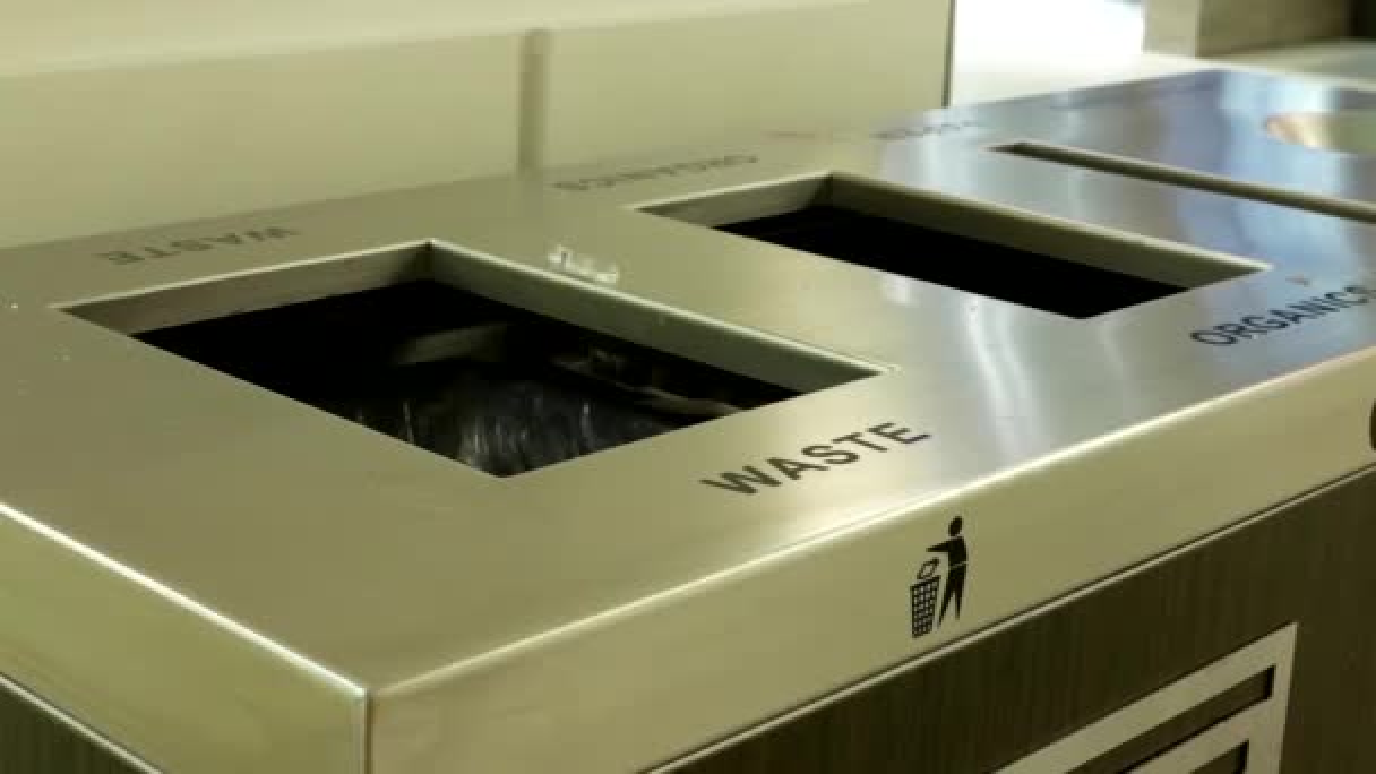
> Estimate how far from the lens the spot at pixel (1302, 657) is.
About 122.0 cm
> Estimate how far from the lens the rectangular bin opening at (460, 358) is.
About 126.2 cm
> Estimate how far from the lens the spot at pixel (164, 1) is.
About 138.5 cm
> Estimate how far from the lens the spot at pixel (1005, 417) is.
About 109.0 cm
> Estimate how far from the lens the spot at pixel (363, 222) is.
About 130.6 cm
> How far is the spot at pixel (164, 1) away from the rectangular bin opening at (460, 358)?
About 24.1 cm
